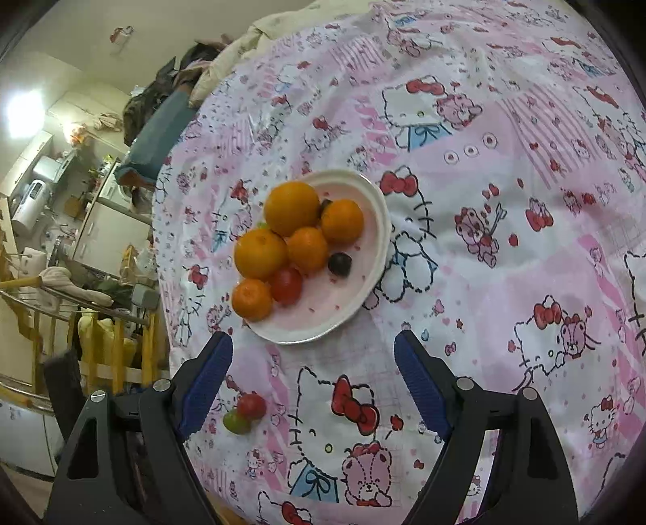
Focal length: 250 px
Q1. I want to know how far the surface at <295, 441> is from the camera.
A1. Approximately 20.5 centimetres

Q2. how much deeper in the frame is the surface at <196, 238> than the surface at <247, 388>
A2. Approximately 14.4 centimetres

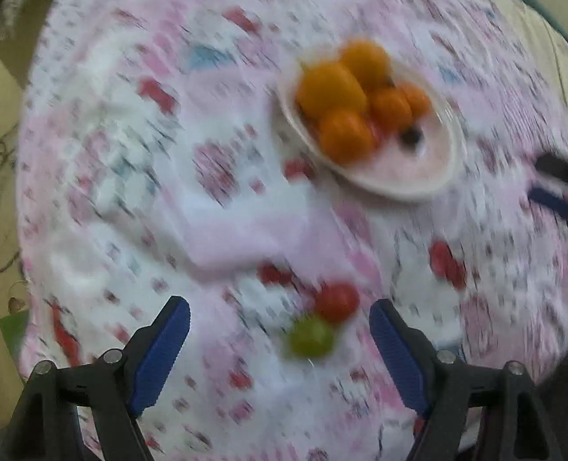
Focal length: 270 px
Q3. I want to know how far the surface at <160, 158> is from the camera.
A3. Approximately 17.6 centimetres

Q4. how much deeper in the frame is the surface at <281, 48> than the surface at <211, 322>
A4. Approximately 7.6 centimetres

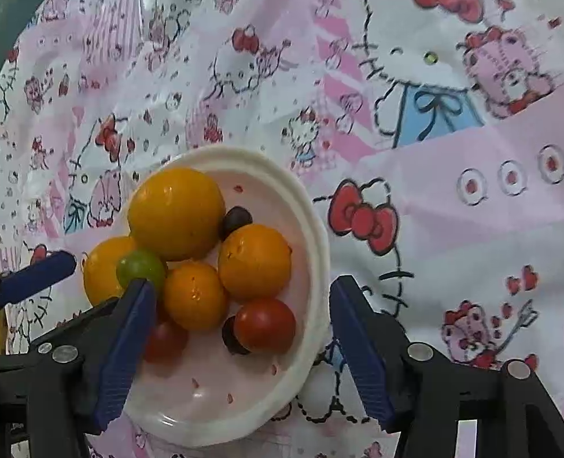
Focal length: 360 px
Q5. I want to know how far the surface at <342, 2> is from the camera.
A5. Approximately 23.0 centimetres

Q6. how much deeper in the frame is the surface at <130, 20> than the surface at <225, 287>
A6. Approximately 15.6 centimetres

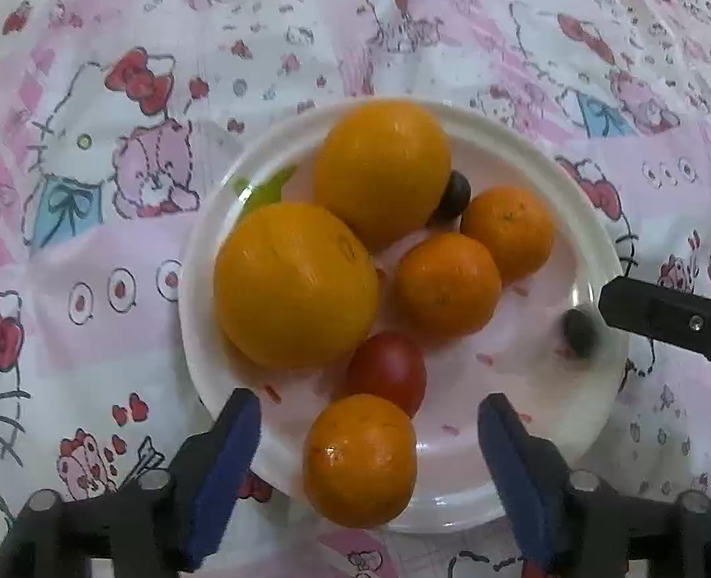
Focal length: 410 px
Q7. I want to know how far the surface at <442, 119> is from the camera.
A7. Approximately 19.7 centimetres

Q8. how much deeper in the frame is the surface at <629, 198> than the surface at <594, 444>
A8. Approximately 3.8 centimetres

